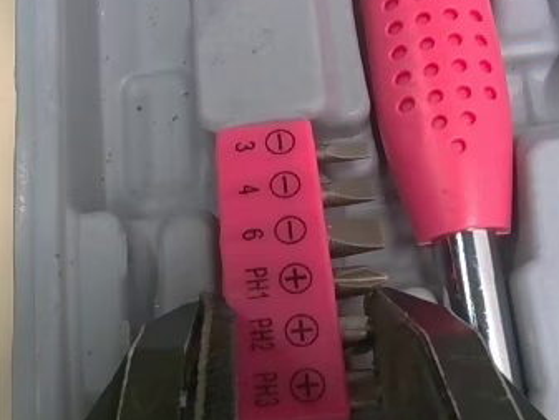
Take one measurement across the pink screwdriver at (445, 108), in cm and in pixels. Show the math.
Real span ≈ 2.1 cm
Edges: (377, 118), (509, 99)
Apparent span = sqrt((509 - 377)^2 + (118 - 99)^2) = 133 px
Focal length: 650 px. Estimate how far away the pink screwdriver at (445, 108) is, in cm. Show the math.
Distance = focal length * real span / apparent span = 650 * 2.1 / 133 = 10.3 cm
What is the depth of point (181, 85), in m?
0.124
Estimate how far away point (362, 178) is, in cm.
11.2
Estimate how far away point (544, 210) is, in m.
0.103
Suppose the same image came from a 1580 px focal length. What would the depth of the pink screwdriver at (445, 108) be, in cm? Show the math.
Distance = focal length * real span / apparent span = 1580 * 2.1 / 133 = 24.9 cm
